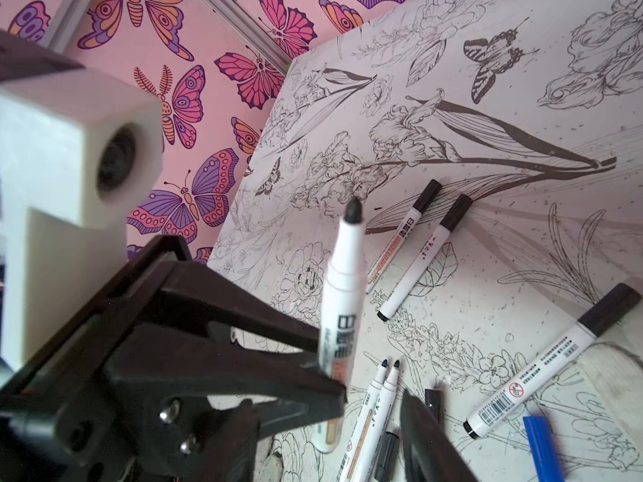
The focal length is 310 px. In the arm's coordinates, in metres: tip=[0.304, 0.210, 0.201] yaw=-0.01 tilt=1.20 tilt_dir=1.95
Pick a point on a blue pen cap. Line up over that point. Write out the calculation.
Blue pen cap: at (547, 463)
Going straight down, the gripper lands at: (521, 440)
Error right in the picture ≈ 0.014 m
Error up in the picture ≈ -0.012 m
Picture right, in the arm's axes = (cos(yaw), sin(yaw)) = (cos(-0.01), sin(-0.01)) = (1.000, -0.010)
Picture up, in the arm's axes = (-sin(yaw), cos(yaw)) = (0.010, 1.000)
Move = error right × picture right + error up × picture up = 0.014 × (1.000, -0.010) + (-0.012) × (0.010, 1.000) = (0.014, -0.012) m
Goal = tip + move = (0.304, 0.210) + (0.014, -0.012) = (0.318, 0.198) m
Length of the move = √(0.014² + (-0.012)²) = 0.018 m
Lined up before the move (within 0.02 m)? 0.018 < 0.02, so yes
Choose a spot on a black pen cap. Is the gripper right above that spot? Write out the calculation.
Black pen cap: at (458, 209)
Going straight down, the gripper lands at: (521, 440)
Error right in the picture ≈ 0.003 m
Error up in the picture ≈ 0.172 m
Picture right, in the arm's axes = (cos(yaw), sin(yaw)) = (cos(-0.01), sin(-0.01)) = (1.000, -0.010)
Picture up, in the arm's axes = (-sin(yaw), cos(yaw)) = (0.010, 1.000)
Move = error right × picture right + error up × picture up = 0.003 × (1.000, -0.010) + 0.172 × (0.010, 1.000) = (0.005, 0.172) m
Goal = tip + move = (0.304, 0.210) + (0.005, 0.172) = (0.309, 0.382) m
Length of the move = √(0.005² + 0.172²) = 0.172 m
Lined up (within 0.02 m)? 0.172 ≥ 0.02, so no
